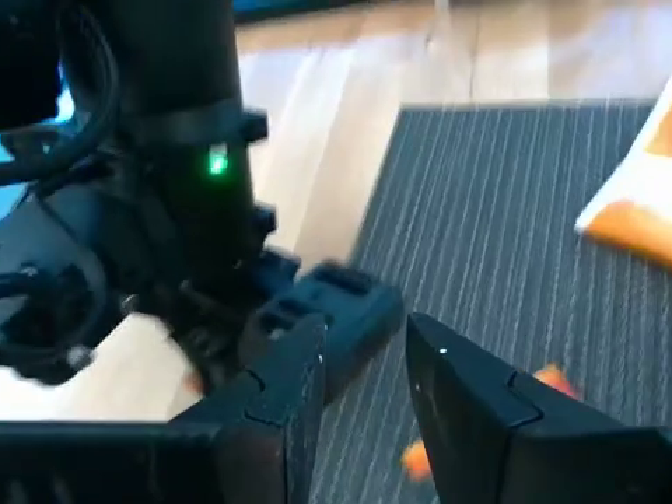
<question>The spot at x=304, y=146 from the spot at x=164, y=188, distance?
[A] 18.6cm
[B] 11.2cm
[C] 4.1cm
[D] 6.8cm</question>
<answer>A</answer>
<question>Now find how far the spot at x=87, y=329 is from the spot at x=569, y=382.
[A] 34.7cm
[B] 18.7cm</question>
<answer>B</answer>
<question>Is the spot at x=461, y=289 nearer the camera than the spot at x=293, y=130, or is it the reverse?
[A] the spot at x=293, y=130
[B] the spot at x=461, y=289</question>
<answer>B</answer>
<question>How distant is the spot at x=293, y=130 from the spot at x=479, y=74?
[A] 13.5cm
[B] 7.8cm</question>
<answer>A</answer>
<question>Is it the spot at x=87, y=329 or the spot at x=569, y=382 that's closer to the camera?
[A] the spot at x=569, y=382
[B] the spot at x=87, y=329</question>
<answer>B</answer>
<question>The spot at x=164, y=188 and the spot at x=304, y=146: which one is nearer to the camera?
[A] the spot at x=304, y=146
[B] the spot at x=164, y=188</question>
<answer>B</answer>
